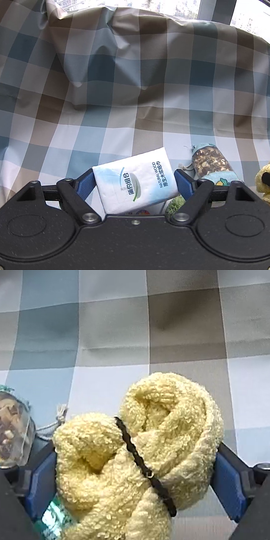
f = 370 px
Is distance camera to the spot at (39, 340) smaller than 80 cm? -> Yes
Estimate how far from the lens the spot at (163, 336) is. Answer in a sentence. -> Its depth is about 30.9 cm.
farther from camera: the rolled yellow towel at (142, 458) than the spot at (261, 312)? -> No
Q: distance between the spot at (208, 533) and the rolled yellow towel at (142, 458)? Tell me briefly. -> Estimated: 13.0 cm.
